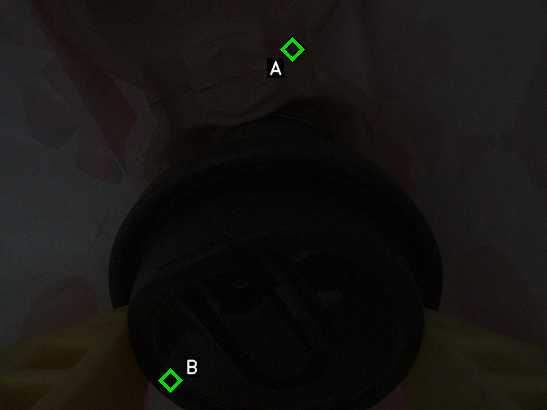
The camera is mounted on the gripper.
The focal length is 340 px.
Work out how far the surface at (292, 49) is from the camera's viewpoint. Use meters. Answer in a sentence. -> Looking through the camera, the surface at (292, 49) is about 0.125 meters away.
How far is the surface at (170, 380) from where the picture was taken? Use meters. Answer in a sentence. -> In camera coordinates, the surface at (170, 380) has a depth of 0.085 meters.
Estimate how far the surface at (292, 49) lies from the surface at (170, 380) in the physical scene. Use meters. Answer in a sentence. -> As the crow flies, the surface at (170, 380) to the surface at (292, 49) is 0.115 meters.
